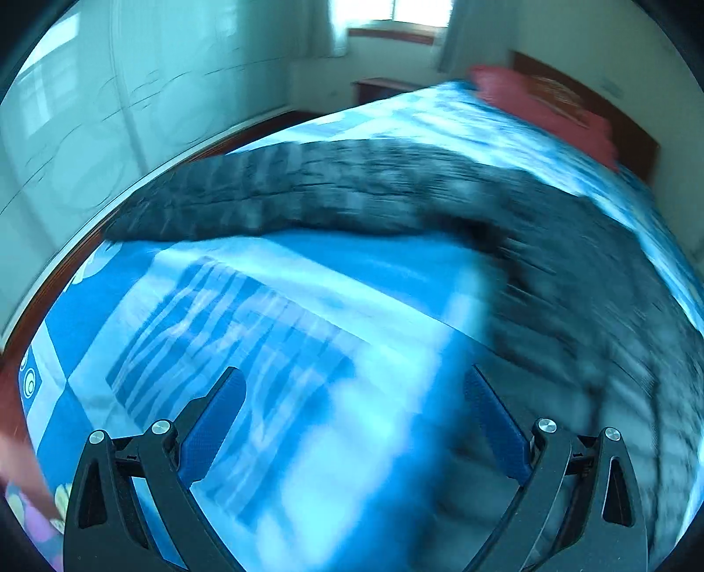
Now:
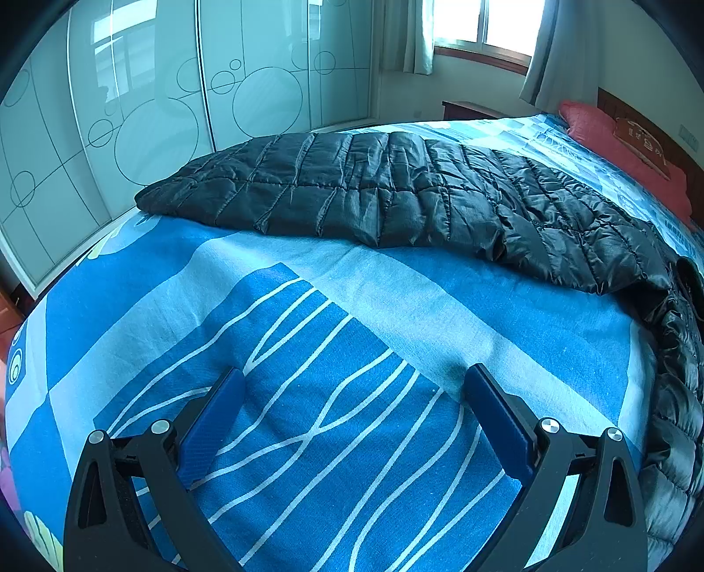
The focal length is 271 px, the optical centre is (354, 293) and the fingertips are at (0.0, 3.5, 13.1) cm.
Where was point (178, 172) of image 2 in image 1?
[125, 204]
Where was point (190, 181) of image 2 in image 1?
[138, 212]
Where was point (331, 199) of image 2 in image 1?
[232, 209]
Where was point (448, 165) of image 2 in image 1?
[315, 165]
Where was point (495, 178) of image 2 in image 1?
[347, 167]
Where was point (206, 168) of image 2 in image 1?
[146, 199]
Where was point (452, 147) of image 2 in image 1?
[325, 146]
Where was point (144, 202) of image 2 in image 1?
[108, 233]
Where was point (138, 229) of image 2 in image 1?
[107, 254]
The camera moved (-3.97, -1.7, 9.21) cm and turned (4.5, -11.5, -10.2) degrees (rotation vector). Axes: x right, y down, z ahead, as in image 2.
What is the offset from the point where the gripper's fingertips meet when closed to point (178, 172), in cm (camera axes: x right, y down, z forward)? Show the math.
Same point in image 1: (125, 204)
Lens distortion: too large to triangulate
Depth: about 20.5 cm
Right of the camera: about -17.2 cm
Down from the camera: about -11.9 cm
Offset = (right, down, depth) - fingertips = (-17.2, -11.9, 20.5) - (0.0, 3.5, 13.1) = (-17.2, -15.4, 7.4) cm
Between the fingers? no
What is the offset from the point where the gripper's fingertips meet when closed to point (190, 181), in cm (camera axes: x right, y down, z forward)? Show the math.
Same point in image 1: (138, 212)
Lens distortion: too large to triangulate
Depth: about 17.8 cm
Right of the camera: about -13.4 cm
Down from the camera: about -9.2 cm
Offset = (right, down, depth) - fingertips = (-13.4, -9.2, 17.8) - (0.0, 3.5, 13.1) = (-13.4, -12.7, 4.7) cm
Between the fingers? no
